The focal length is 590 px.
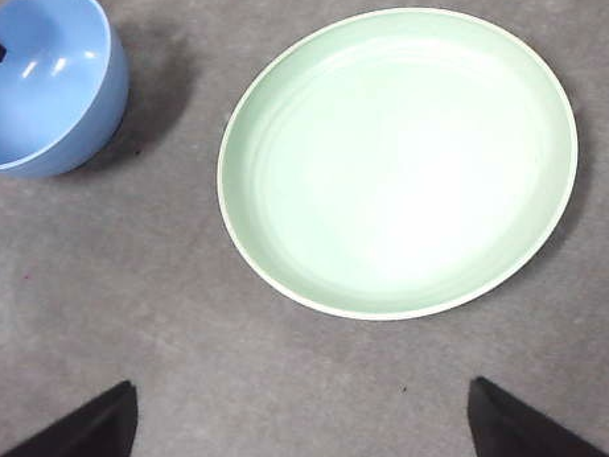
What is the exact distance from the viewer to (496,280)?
298 millimetres

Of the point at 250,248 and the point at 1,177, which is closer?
the point at 250,248

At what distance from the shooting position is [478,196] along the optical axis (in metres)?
0.335

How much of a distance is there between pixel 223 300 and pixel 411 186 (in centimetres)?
12.9

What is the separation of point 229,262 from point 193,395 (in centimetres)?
8.1

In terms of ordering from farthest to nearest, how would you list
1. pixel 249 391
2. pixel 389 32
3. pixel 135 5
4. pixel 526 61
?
pixel 135 5 > pixel 389 32 > pixel 526 61 > pixel 249 391

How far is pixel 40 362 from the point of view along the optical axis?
14.17 inches

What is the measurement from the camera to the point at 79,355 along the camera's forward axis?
0.356 m

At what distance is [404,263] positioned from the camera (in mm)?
329

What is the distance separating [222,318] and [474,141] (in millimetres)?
179

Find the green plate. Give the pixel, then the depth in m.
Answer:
(399,160), 0.357 m

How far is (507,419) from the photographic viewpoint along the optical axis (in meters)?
0.100

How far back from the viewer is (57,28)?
43.3cm

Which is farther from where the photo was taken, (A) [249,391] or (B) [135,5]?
(B) [135,5]

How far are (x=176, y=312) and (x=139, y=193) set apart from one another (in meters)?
0.091

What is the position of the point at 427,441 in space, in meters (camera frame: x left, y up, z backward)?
(-0.061, -0.106, -0.292)

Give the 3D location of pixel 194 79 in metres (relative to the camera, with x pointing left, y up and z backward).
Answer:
(0.078, 0.105, -0.428)

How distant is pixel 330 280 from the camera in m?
0.333
